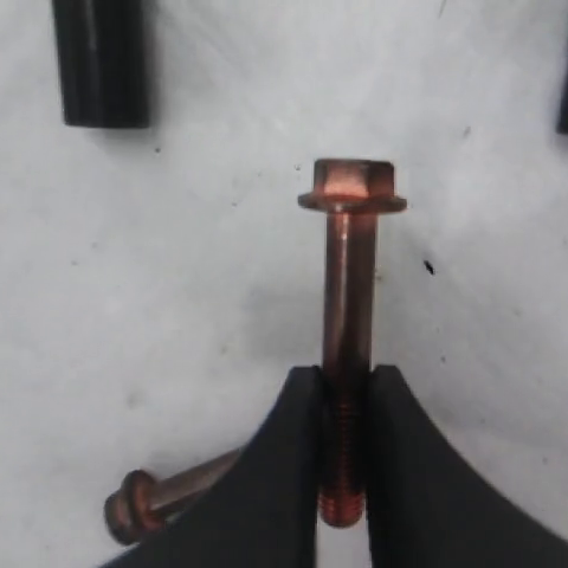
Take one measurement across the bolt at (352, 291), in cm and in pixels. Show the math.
True size ≈ 7.0 cm
Edges: (352, 160), (352, 524)
Size in the image = 524 - 160 = 364 px
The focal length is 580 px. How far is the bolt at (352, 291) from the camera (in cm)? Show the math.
Depth = focal length · true size / size in the image = 580 · 7.0 / 364 = 11.2 cm
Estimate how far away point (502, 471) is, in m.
0.170
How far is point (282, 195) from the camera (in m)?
0.151
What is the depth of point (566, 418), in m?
0.165
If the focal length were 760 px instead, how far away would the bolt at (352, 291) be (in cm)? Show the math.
Depth = focal length · true size / size in the image = 760 · 7.0 / 364 = 14.6 cm
